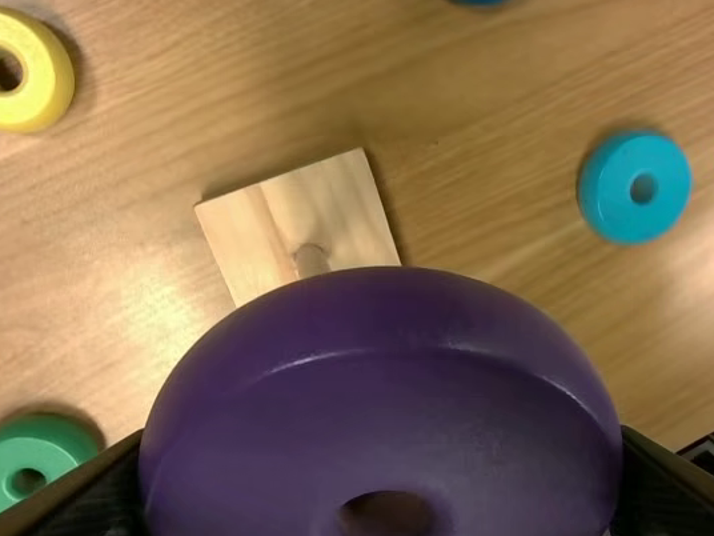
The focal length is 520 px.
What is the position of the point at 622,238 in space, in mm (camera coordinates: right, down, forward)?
(147, -17, 282)

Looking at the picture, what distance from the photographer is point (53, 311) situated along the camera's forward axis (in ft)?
0.853

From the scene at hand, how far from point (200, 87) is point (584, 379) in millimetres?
228

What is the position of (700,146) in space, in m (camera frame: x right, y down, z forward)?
(0.202, -0.072, 0.298)

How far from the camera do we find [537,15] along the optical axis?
265 millimetres

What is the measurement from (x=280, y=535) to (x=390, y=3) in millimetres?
245

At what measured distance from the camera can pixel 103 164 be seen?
249 millimetres

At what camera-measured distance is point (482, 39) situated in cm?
26.4

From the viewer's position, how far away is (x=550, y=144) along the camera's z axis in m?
0.282

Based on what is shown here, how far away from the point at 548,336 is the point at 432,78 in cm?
22.1

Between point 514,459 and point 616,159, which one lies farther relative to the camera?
point 616,159

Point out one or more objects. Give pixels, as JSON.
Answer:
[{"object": "yellow ring", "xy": [43, 72]}, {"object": "dark green ring", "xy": [32, 438]}, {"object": "purple ring", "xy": [382, 418]}, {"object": "light blue ring", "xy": [613, 187]}]

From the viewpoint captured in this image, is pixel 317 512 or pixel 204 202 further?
pixel 204 202

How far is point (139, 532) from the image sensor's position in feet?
0.247

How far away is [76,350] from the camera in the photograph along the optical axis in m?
0.266

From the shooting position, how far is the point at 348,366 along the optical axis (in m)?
0.063

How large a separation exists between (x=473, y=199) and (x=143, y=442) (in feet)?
0.773

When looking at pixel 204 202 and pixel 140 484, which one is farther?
pixel 204 202
